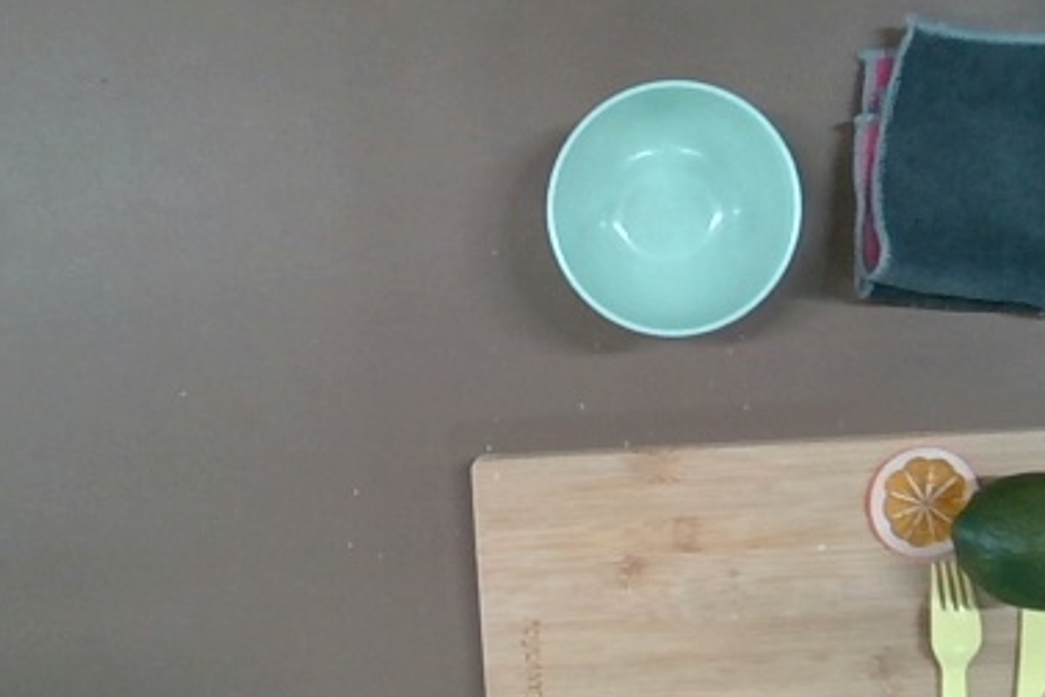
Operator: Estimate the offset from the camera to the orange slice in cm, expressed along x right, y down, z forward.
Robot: (19.0, 6.1, 54.8)
